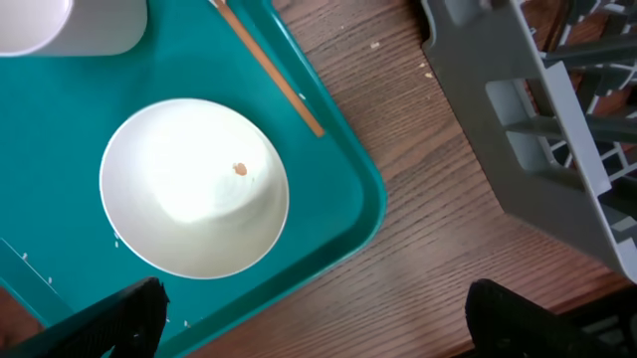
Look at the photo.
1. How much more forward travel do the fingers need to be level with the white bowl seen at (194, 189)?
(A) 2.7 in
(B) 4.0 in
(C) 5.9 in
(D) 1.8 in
(C)
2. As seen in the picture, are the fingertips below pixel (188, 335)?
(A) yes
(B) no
(B)
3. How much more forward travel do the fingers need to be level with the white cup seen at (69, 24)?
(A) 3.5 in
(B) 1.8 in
(A)
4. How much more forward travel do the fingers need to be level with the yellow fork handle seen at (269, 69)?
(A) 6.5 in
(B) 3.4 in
(A)
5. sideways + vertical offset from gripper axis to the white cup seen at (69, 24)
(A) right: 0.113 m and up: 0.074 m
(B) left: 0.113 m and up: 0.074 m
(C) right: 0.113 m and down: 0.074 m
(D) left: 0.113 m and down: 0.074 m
(B)
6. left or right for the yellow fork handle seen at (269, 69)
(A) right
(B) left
(B)
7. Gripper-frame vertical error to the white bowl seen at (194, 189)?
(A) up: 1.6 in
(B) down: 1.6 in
(B)
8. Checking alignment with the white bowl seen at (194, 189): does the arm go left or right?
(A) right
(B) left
(B)
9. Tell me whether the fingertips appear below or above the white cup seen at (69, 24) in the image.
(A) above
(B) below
(B)
